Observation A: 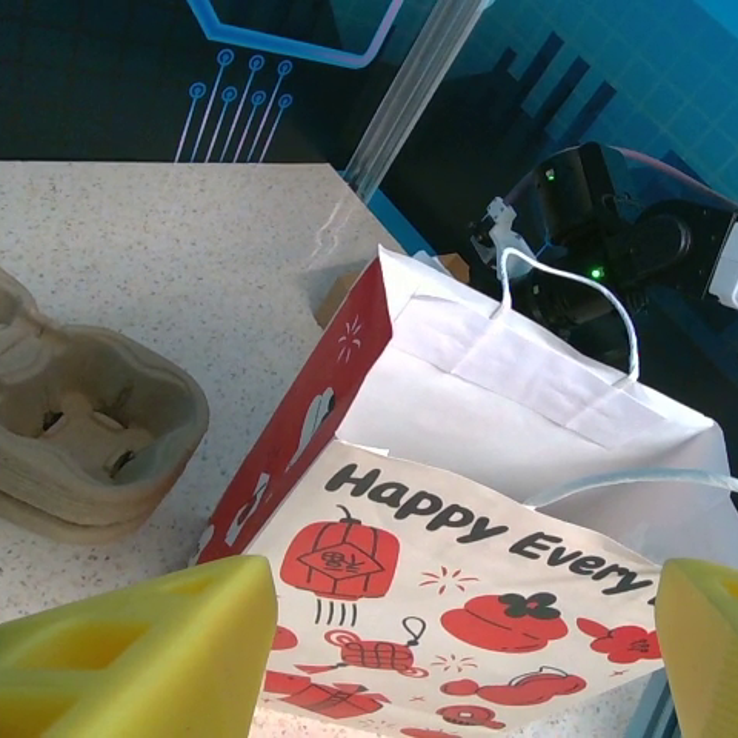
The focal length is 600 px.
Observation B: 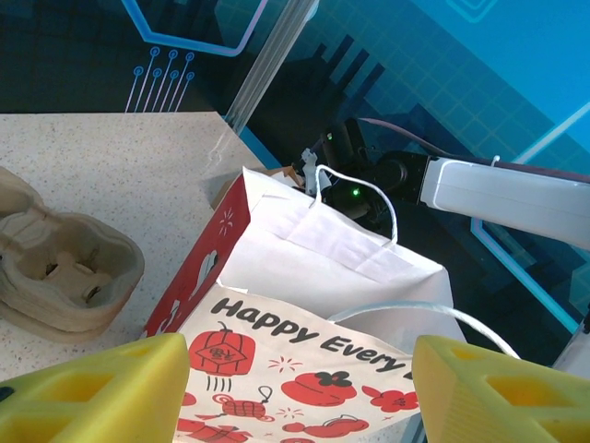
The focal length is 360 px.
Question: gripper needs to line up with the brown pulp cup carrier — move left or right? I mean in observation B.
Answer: Left

